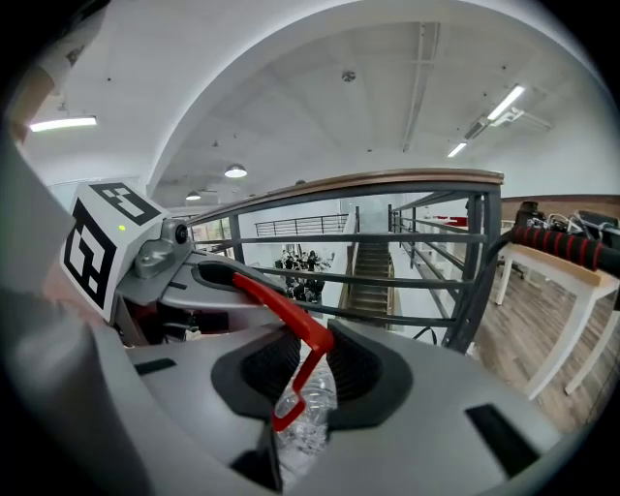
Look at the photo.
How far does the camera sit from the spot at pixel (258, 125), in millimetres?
~3119 mm

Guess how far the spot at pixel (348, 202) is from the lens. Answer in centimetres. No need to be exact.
~706 cm

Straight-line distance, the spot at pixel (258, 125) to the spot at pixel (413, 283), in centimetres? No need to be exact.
~470 cm

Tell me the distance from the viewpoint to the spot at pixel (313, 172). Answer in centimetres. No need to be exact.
~639 cm

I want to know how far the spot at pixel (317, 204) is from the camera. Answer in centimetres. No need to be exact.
~724 cm

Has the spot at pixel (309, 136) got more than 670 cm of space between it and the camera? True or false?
false

